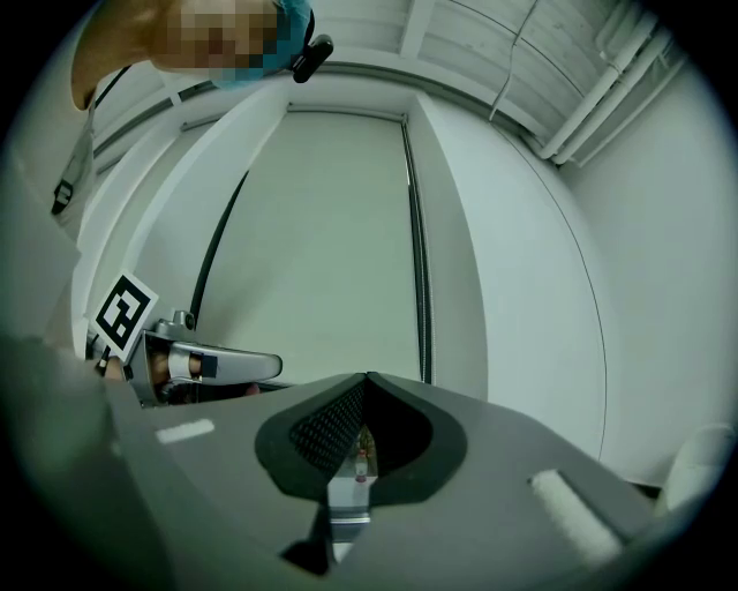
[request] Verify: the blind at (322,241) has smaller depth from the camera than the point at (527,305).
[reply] nope
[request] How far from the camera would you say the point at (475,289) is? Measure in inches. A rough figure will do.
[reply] 13 inches
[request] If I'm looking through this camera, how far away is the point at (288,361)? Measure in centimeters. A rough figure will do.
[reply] 43 centimeters
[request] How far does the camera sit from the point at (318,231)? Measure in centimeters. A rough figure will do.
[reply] 54 centimeters
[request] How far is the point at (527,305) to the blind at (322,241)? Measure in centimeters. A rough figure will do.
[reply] 59 centimeters
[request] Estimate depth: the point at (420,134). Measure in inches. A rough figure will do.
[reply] 25 inches
